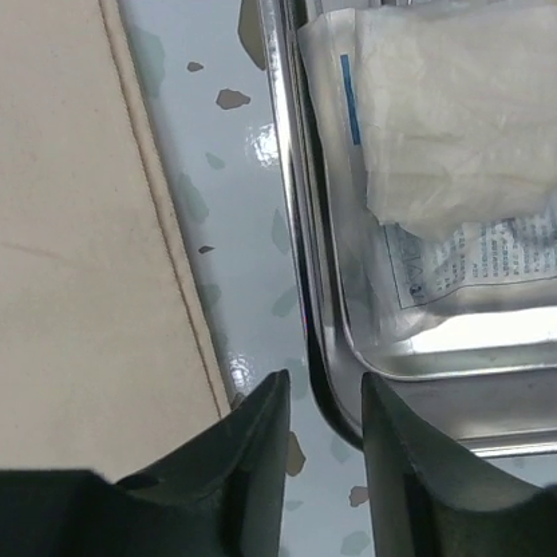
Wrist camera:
Q1. Gripper stays still; the gauze packet at (480, 113) moves. Left or right in the image to align? Return JSON.
A1. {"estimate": "left"}

Q2. Does the distance from the fingertips to the steel tray at (533, 394), in a straight line, come to more than 3 centimetres? Return JSON.
A2. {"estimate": true}

Q3. Would a 10 centimetres forward shift leave the gripper's fingertips beyond the gauze packet at (480, 113)? Return JSON.
A3. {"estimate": true}

Q4. Vertically in the image, from the steel tray at (533, 394) to the gauze packet at (480, 113): up or down? Return JSON.
A4. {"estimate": "up"}

